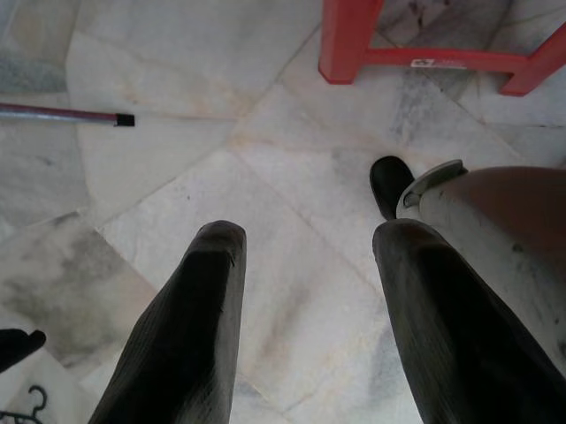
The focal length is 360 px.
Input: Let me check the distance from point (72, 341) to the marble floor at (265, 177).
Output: Around 0.551 metres.
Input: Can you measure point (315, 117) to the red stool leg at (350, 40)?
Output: They're about 0.200 metres apart.
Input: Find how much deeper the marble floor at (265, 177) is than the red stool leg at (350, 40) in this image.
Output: About 0.220 metres.
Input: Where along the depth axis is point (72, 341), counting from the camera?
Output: Somewhere near 0.760 metres.
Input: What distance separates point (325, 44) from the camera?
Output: The depth is 0.478 metres.
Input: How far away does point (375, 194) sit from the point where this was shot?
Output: 0.607 metres from the camera.
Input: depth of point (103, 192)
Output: 0.691 metres.
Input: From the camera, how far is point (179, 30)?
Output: Roughly 0.625 metres from the viewpoint.
